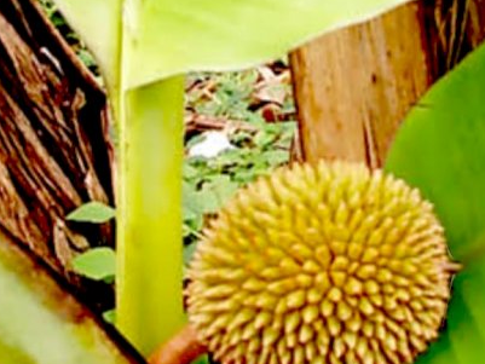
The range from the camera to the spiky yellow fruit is 92cm.
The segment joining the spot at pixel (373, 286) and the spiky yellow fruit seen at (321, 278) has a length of 3cm.
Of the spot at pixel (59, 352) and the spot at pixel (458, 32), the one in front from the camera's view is the spot at pixel (59, 352).
